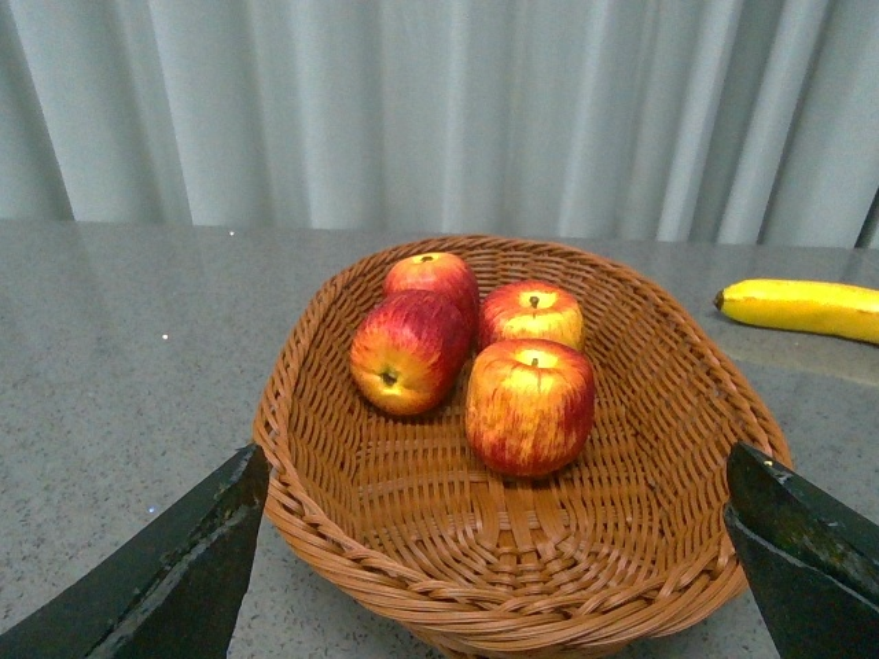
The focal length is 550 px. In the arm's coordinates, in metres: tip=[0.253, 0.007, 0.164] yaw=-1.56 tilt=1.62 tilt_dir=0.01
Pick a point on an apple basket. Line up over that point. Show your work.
Apple basket: pixel (602, 555)
Going straight down, the gripper lands: below the picture
Gap right in the picture ~ 0.068 m
Gap up in the picture ~ 0.092 m
Picture right, in the arm's axes = (cos(yaw), sin(yaw)) = (cos(-1.56), sin(-1.56)) = (0.011, -1.000)
Picture up, in the arm's axes = (-sin(yaw), cos(yaw)) = (1.000, 0.011)
Move = gap right * picture right + gap up * picture up = 0.068 * (0.011, -1.000) + 0.092 * (1.000, 0.011) = (0.093, -0.067) m
Target = tip + move = (0.253, 0.007) + (0.093, -0.067) = (0.346, -0.060) m
Distance to move = sqrt(0.093**2 + (-0.067)**2) = 0.115 m
Lined up before moving (within 0.02 m)? 0.115 >= 0.02, so no
